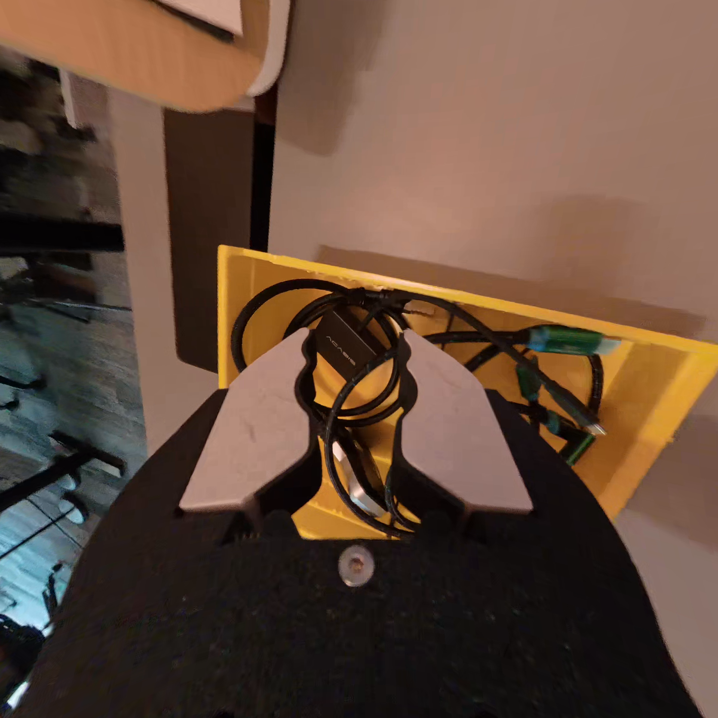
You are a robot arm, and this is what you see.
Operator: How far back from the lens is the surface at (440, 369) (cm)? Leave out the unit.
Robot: 10.0
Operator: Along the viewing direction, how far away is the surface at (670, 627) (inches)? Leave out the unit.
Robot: 11.2
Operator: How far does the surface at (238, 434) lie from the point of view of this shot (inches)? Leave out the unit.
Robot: 3.0
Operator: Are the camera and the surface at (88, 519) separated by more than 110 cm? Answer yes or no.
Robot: yes
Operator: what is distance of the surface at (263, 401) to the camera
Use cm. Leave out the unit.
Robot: 8.7
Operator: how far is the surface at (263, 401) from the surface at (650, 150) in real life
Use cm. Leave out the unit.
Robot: 27.1
